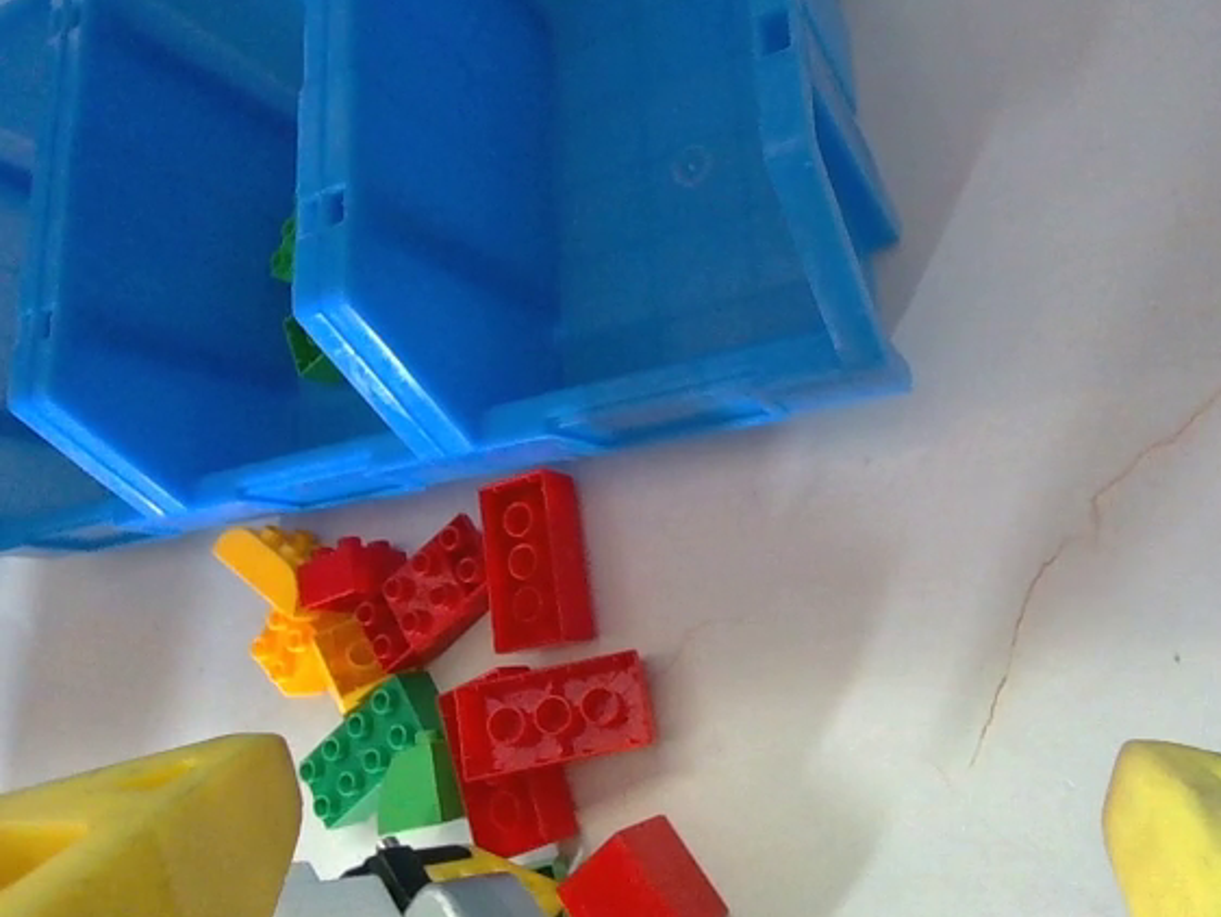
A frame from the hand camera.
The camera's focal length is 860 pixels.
Q1. Left or right: which way does the small green brick seen at (344, 772) travel to reach the red lego seen at (533, 537) in this shot?
A1. right

Q2. Please say whether the red lego seen at (533, 537) is narrow enough for gripper fingers that open to 0.023 m.
A2. no

Q3. In the image, does the red lego seen at (533, 537) appear up or down from the small green brick seen at (344, 772)?
A3. up

